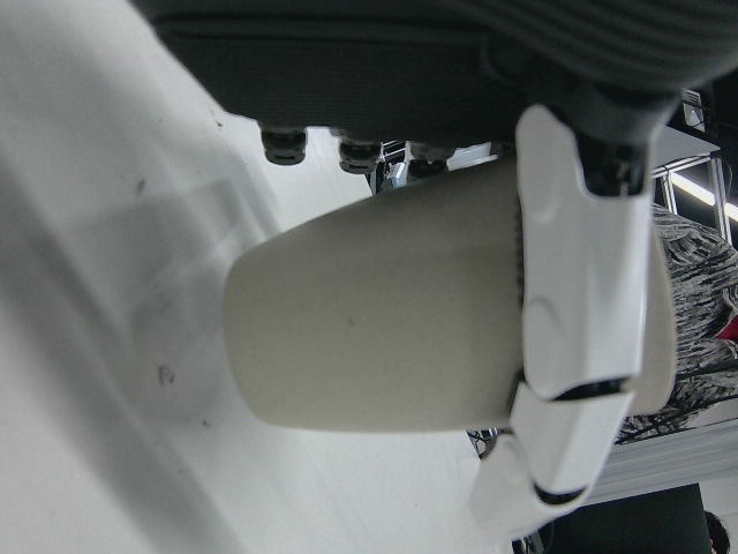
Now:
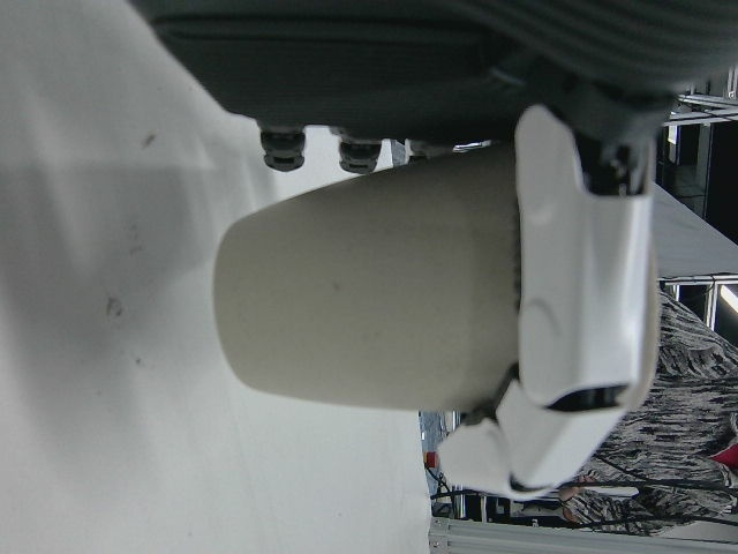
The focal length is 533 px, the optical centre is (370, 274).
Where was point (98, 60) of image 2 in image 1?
[65, 113]
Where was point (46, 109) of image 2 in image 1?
[32, 182]
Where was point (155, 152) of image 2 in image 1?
[150, 197]
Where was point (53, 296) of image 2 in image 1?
[104, 383]
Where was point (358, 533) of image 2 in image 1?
[436, 515]
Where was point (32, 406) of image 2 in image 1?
[123, 509]
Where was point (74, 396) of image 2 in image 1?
[157, 482]
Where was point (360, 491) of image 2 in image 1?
[425, 473]
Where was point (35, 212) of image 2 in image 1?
[57, 300]
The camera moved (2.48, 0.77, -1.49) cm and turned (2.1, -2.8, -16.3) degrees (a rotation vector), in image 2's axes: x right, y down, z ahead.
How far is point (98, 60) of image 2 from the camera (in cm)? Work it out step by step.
Same point in image 1: (65, 113)
Lens distortion: small
Without the rotation = (65, 113) rotated by (-2.1, 2.8, 16.3) degrees = (154, 65)
Disparity in x = 154 - 98 = 56 px
Pixels from centre = 154 - 370 = -216 px
Depth = (focal length · move right - pixels from centre · move ahead) / disparity = (533 · 2.48 - (-216) · (-1.49)) / 56 = (1321.84 - 321.84) / 56 = 1000 / 56 = 17.9 cm
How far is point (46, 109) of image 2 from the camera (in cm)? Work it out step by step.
Same point in image 1: (32, 182)
Lens distortion: small
Without the rotation = (32, 182) rotated by (-2.1, 2.8, 16.3) degrees = (105, 120)
Disparity in x = 105 - 46 = 59 px
Pixels from centre = 105 - 370 = -265 px
Depth = (focal length · move right - pixels from centre · move ahead) / disparity = (533 · 2.48 - (-265) · (-1.49)) / 59 = (1321.84 - 394.85) / 59 = 926.99 / 59 = 15.7 cm
